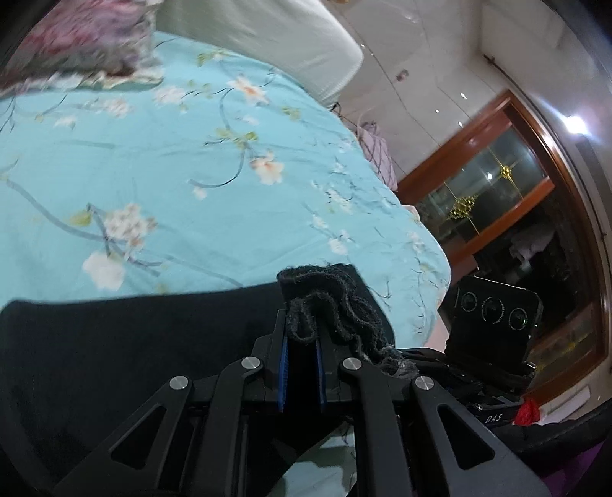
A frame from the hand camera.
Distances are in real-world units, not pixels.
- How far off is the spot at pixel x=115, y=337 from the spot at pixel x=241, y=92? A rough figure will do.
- 45 cm
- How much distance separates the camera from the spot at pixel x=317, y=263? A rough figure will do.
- 24 cm
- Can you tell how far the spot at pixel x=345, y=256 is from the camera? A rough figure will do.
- 28 cm
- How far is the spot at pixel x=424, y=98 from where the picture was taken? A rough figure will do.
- 132 cm
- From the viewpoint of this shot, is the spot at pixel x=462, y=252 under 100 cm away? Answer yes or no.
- no
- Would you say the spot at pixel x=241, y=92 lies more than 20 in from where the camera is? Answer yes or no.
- no
